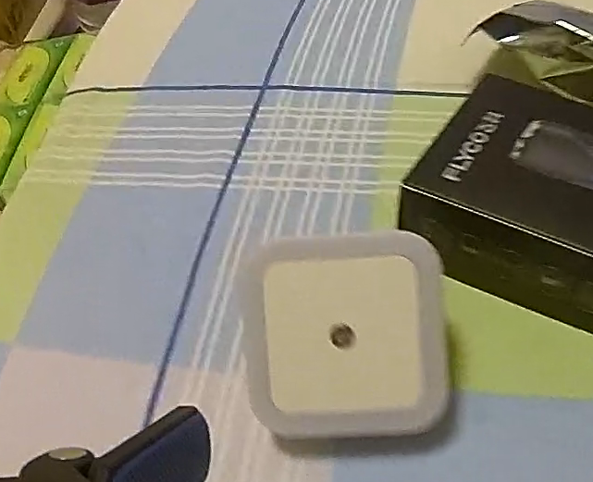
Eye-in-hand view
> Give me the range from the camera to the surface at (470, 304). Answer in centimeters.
About 26.1 cm from the camera.
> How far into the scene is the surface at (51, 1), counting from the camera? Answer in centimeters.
About 115.7 cm from the camera.
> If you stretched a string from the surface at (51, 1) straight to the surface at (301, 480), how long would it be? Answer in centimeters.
I'd say 115.7 cm.
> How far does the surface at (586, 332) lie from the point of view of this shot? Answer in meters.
That's 0.243 m.
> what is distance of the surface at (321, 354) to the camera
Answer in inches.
About 8.5 in.
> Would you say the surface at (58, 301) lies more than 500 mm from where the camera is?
no
